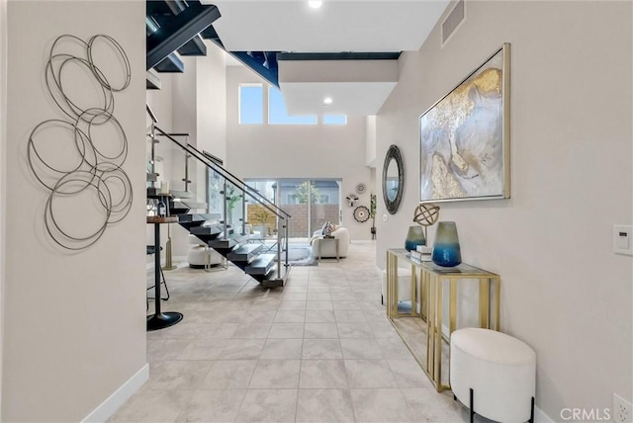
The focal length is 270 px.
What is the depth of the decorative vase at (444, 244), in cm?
208.2
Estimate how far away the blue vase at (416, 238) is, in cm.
281.6
